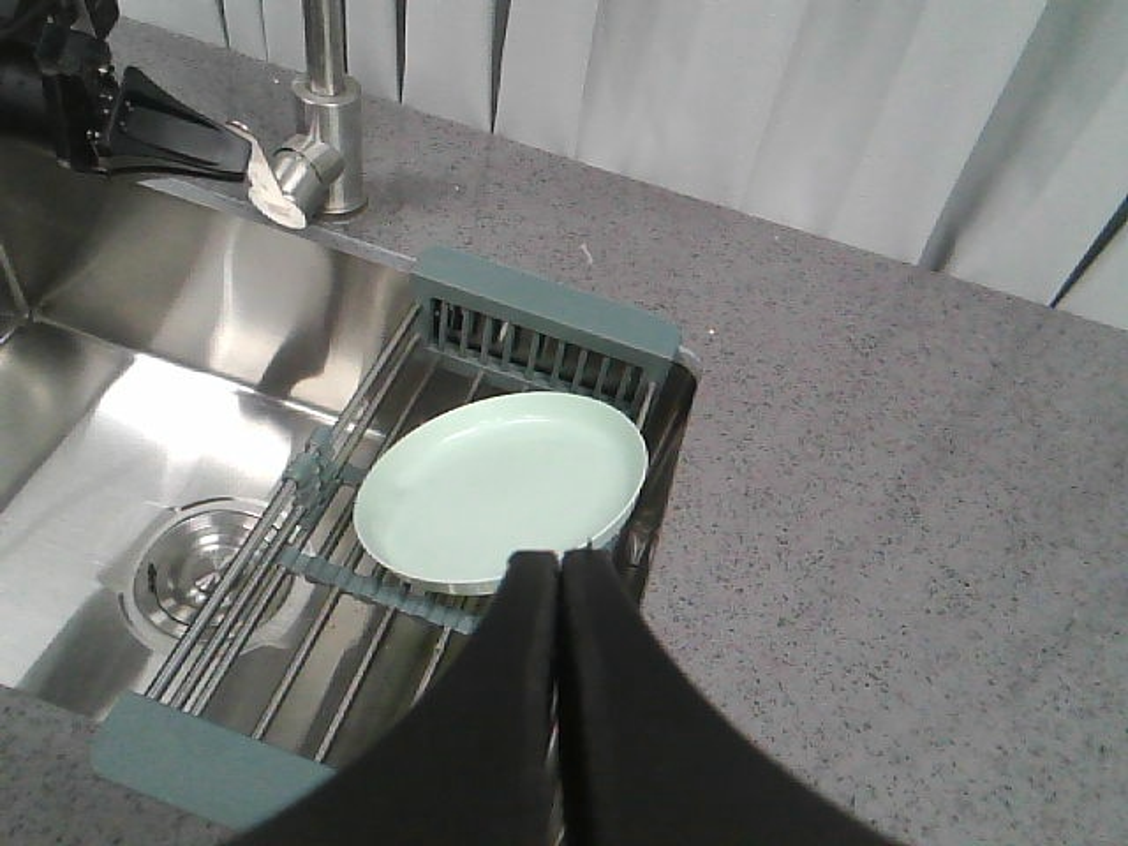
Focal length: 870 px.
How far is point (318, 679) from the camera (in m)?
0.50
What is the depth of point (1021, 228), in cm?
65.0
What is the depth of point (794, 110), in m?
0.65
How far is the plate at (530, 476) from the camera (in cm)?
52.6
